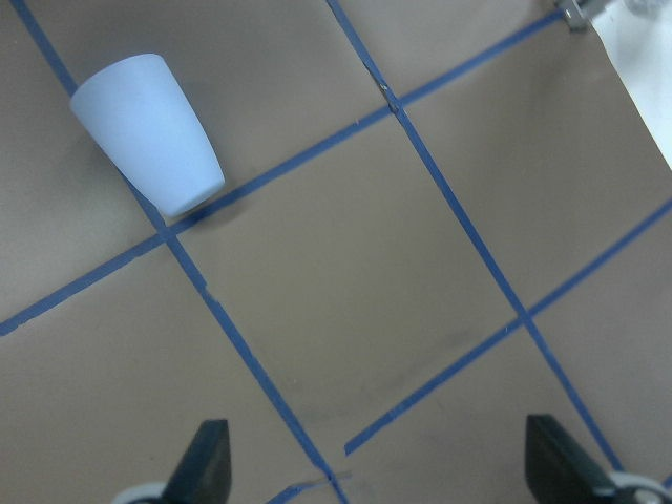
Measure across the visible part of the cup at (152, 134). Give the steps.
Real size ~ 7.1 cm
Edges: (111, 160), (192, 111)
Size in the image = sqrt((192 - 111)**2 + (160 - 111)**2) = 95 px
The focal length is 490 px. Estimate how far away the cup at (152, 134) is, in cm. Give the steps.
Depth = focal length * real size / size in the image = 490 * 7.1 / 95 = 36.6 cm
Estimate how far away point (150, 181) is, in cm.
36.5
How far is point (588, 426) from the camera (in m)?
0.486
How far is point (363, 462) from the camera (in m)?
0.438
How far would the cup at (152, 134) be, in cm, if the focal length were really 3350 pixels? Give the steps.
Depth = focal length * real size / size in the image = 3350 * 7.1 / 95 = 250.4 cm
